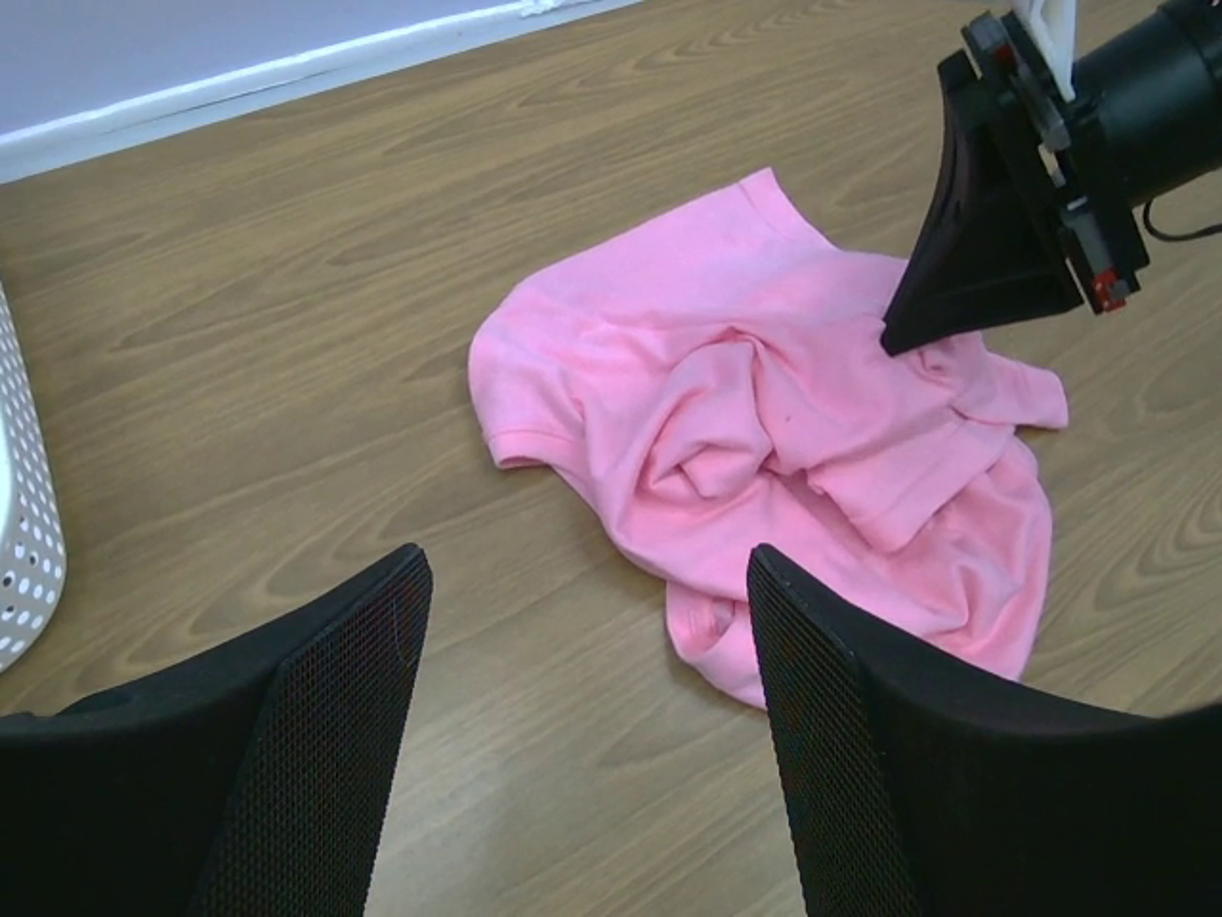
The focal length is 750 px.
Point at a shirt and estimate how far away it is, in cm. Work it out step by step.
Pixel: (764, 421)
Opposite edges: (540, 272), (1033, 642)
Span in pixels = √((1033 − 540)² + (642 − 272)²) = 616 px
Physical span ≈ 32.3 cm
Depth = focal length × physical span / span in pixels = 750 × 32.3 / 616 = 39.3 cm
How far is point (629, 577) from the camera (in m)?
0.367
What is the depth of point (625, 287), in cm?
44.2
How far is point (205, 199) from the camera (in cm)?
44.7
